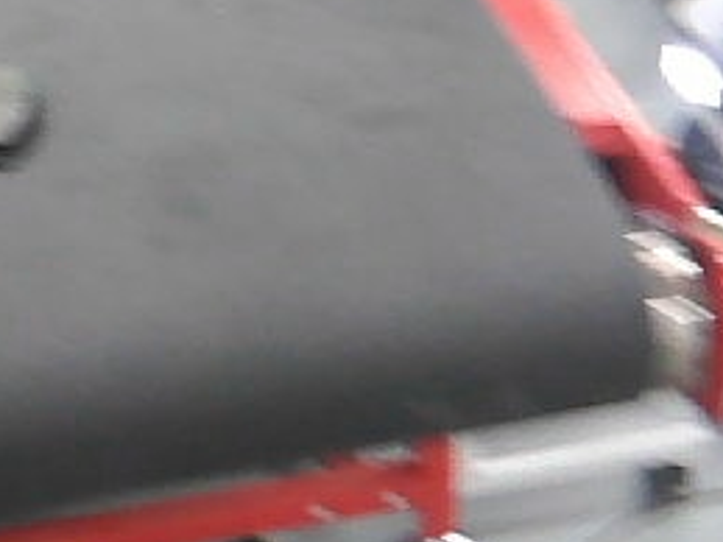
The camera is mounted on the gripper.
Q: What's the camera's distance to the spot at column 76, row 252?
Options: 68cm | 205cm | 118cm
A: 68cm
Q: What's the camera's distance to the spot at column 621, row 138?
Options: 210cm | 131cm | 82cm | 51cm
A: 82cm
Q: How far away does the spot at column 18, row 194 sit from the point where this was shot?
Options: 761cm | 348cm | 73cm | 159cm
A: 73cm
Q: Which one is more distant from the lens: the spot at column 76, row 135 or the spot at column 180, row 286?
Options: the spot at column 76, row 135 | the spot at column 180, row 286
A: the spot at column 76, row 135
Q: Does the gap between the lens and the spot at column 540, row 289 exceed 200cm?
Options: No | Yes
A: No
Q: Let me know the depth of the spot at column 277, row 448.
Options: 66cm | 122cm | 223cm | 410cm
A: 66cm
